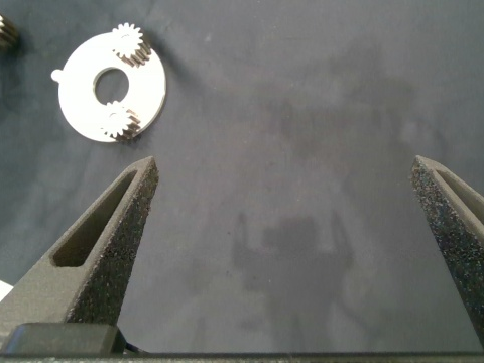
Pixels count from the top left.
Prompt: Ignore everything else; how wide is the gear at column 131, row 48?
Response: about 3.6 cm

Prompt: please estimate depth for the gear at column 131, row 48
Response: about 37.6 cm

